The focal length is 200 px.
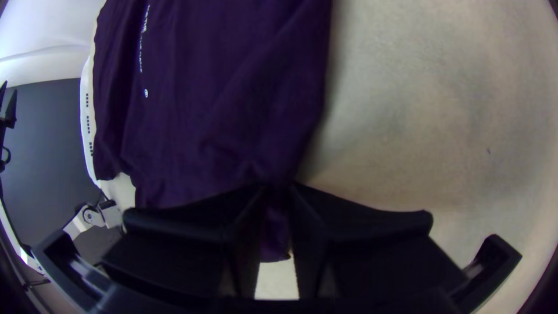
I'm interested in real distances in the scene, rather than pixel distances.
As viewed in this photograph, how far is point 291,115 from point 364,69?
0.043 meters

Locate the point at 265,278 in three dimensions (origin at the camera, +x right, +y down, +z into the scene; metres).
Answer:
(-0.012, 0.125, 0.139)

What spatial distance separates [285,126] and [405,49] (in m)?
0.072

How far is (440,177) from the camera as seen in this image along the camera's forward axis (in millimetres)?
72

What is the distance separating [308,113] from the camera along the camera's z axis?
0.096 meters

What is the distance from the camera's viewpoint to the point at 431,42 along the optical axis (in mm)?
66

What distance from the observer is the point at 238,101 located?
0.109 m

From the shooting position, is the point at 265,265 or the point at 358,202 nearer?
the point at 358,202

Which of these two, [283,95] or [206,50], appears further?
[206,50]

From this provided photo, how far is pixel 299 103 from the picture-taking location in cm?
9.7

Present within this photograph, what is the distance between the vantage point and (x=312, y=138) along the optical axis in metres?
0.101

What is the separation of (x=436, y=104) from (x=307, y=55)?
0.067 metres

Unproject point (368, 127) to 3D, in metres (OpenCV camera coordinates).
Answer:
(0.042, -0.003, 0.088)

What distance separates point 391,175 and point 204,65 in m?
0.132

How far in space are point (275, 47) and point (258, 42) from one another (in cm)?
1.4

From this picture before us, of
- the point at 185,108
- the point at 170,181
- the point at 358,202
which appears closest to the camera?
the point at 358,202

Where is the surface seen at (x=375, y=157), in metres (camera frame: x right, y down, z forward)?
(0.047, 0.012, 0.089)

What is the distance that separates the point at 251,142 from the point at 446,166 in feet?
0.353

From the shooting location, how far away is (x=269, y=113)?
4.16 inches

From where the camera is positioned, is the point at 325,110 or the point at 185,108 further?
the point at 185,108

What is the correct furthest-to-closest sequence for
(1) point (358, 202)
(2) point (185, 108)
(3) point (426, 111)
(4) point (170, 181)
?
(4) point (170, 181) > (2) point (185, 108) > (1) point (358, 202) > (3) point (426, 111)

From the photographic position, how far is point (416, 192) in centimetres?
8.0

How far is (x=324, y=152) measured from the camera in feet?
0.332
